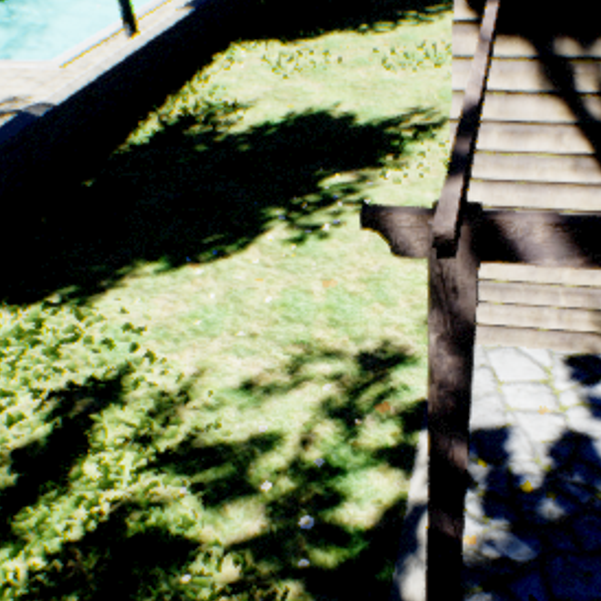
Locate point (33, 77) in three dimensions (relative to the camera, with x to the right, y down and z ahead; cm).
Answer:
(-484, -407, 1401)

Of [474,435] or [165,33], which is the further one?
[165,33]

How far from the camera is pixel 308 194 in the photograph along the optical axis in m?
9.14

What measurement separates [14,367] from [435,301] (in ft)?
17.6

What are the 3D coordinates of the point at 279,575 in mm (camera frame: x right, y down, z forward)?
(-125, 1847, 4625)

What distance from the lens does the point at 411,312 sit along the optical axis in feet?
22.5

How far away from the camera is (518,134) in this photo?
514cm

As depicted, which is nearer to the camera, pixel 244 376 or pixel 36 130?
pixel 244 376

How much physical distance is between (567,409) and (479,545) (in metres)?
1.56

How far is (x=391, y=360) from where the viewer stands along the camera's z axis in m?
6.29

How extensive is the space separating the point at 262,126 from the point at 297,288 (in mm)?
4557

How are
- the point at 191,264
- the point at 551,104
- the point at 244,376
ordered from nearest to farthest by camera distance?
the point at 551,104 < the point at 244,376 < the point at 191,264

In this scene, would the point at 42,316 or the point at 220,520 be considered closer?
the point at 220,520

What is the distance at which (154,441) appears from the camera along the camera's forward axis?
580 centimetres

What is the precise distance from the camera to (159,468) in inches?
214

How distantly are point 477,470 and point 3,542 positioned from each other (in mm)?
3433

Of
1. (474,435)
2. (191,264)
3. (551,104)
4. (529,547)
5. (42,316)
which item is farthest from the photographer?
(191,264)

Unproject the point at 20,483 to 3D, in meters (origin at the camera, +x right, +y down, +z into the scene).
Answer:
(-2.09, 1.41, 5.53)

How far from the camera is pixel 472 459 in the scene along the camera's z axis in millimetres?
5221

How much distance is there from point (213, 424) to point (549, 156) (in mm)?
3377

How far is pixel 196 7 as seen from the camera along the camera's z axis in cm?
1426

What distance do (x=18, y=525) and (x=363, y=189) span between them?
5.68 metres

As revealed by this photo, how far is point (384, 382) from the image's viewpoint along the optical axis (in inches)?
239
